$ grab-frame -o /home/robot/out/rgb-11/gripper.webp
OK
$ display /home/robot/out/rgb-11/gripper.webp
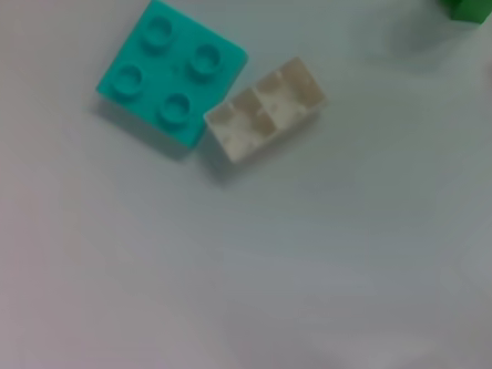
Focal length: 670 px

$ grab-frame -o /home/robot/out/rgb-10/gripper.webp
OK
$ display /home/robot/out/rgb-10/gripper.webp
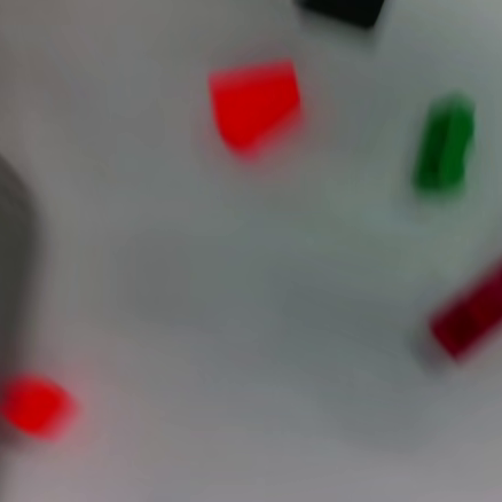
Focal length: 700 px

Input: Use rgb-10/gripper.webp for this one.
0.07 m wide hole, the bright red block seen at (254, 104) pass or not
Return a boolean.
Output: true
